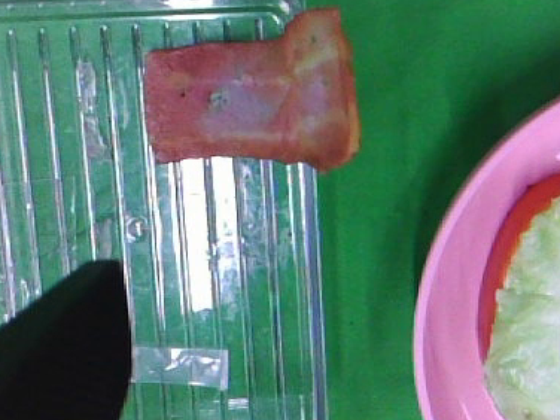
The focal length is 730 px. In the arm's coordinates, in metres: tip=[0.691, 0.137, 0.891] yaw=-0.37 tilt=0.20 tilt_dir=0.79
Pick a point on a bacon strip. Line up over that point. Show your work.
Bacon strip: at (265, 116)
Going straight down, the gripper lands at: (316, 171)
Error right in the picture ≈ -0.014 m
Error up in the picture ≈ 0.004 m
Picture right, in the arm's axes = (cos(yaw), sin(yaw)) = (cos(-0.37), sin(-0.37)) = (0.932, -0.362)
Picture up, in the arm's axes = (-sin(yaw), cos(yaw)) = (0.362, 0.932)
Move = error right × picture right + error up × picture up = -0.014 × (0.932, -0.362) + 0.004 × (0.362, 0.932) = (-0.012, 0.009) m
Goal = tip + move = (0.691, 0.137) + (-0.012, 0.009) = (0.679, 0.146) m
Length of the move = √((-0.012)² + 0.009²) = 0.015 m
Lined up already (within 0.02 m)? 0.015 < 0.02, so yes
